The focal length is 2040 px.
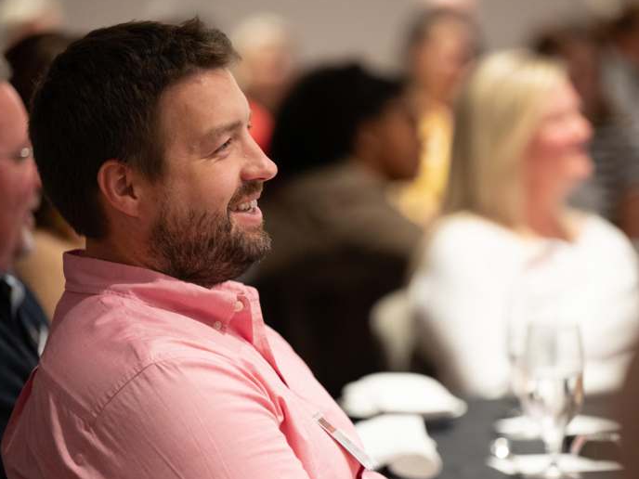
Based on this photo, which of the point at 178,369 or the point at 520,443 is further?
the point at 520,443

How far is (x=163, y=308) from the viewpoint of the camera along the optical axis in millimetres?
2491

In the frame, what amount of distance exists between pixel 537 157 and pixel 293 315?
102 cm

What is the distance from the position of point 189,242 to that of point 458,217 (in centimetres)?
321

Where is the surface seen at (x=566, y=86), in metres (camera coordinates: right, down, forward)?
(0.72, -0.44, 5.93)

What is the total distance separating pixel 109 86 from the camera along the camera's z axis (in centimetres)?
249

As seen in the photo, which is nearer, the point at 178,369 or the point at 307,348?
the point at 178,369

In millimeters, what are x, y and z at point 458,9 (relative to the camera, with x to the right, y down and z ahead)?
(967, -1601, 14194)

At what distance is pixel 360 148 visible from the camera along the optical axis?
7885 mm

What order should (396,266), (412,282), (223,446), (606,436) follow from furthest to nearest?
1. (396,266)
2. (412,282)
3. (606,436)
4. (223,446)

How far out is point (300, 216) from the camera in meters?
6.96

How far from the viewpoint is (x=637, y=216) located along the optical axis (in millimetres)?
9709

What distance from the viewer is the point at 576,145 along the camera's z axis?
596cm

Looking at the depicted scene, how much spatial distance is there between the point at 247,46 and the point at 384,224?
7403 mm

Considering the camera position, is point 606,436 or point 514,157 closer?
point 606,436

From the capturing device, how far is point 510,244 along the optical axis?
18.4ft

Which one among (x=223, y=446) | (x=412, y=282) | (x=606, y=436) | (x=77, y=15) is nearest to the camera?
(x=223, y=446)

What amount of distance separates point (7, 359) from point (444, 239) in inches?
95.0

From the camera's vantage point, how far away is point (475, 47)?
42.0 feet

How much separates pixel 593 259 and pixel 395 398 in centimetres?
218

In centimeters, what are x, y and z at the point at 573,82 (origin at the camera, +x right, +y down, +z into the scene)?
(132, -82, 1061)

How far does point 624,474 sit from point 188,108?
1.23 meters

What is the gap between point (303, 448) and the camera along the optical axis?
2.45m
